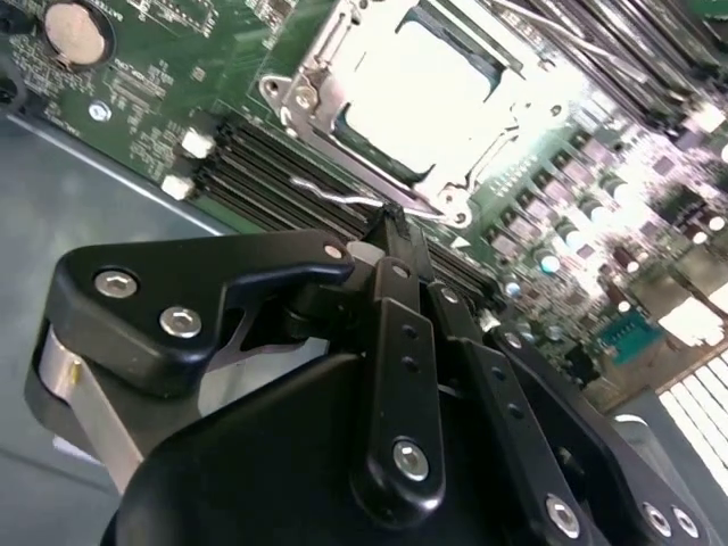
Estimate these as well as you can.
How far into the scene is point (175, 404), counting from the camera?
74 millimeters or so.
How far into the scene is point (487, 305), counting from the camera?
212 millimeters or so.
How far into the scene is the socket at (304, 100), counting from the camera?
170 millimeters or so.
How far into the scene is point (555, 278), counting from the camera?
216 millimeters or so.
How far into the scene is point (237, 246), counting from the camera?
100 millimeters or so.
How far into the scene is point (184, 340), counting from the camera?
72 millimeters or so.
